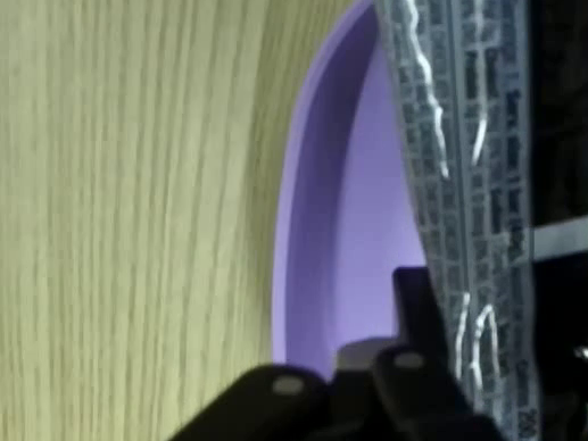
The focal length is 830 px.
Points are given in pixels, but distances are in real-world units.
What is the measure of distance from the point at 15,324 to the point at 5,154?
54mm

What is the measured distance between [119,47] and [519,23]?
0.429 feet

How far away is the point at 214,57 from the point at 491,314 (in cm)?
11.9

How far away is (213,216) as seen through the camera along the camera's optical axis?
24.6cm

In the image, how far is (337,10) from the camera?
224mm

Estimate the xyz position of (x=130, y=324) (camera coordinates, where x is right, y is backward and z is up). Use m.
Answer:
(-0.050, -0.258, -0.032)

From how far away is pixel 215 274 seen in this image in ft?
0.830

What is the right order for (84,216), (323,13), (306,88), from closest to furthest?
(306,88) < (323,13) < (84,216)

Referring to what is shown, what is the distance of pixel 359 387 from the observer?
12.4 centimetres

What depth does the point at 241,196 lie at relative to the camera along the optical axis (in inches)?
9.59

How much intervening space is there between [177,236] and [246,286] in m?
0.026

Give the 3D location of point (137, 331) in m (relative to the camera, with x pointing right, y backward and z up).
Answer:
(-0.048, -0.259, -0.034)

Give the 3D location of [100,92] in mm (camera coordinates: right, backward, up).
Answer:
(-52, -230, 35)

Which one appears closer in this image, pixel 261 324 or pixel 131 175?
pixel 131 175

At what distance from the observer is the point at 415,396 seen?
114mm

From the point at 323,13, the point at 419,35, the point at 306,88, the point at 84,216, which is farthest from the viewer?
the point at 84,216

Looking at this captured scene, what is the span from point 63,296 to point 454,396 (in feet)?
0.548

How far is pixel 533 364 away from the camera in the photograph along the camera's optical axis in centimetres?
14.5

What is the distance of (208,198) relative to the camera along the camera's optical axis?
0.799 feet

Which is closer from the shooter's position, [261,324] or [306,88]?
[306,88]

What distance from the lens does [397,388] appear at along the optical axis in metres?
0.116

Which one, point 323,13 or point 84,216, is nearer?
point 323,13

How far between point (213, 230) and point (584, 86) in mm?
139
